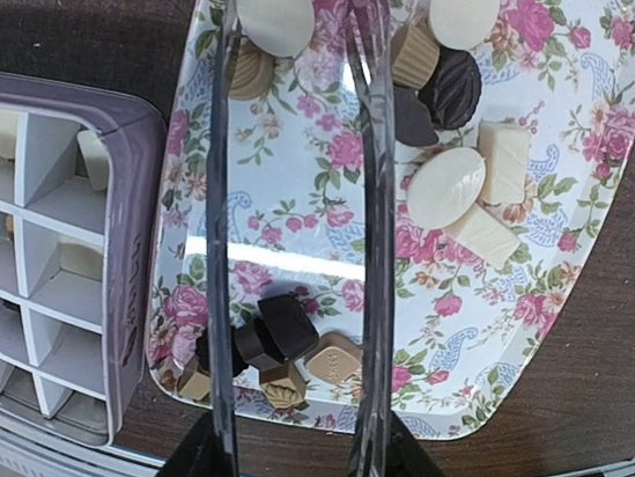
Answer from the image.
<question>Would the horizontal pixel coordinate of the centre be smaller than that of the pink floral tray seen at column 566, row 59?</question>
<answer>yes</answer>
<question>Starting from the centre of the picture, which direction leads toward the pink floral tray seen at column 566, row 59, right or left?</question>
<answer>right</answer>
